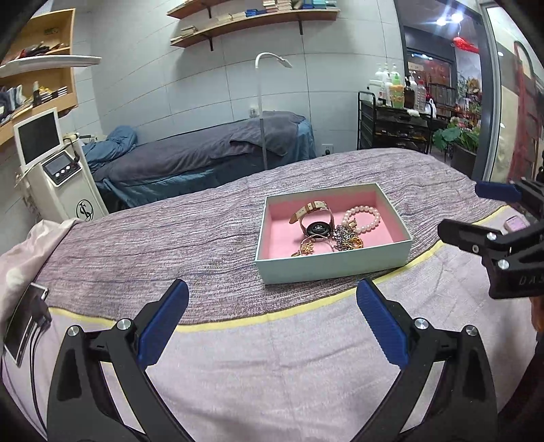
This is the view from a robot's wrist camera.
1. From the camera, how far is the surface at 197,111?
around 148.8 cm
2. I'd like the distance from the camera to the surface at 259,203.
around 43.5 cm
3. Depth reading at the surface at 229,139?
around 87.8 cm
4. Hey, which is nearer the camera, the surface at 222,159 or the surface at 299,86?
the surface at 222,159
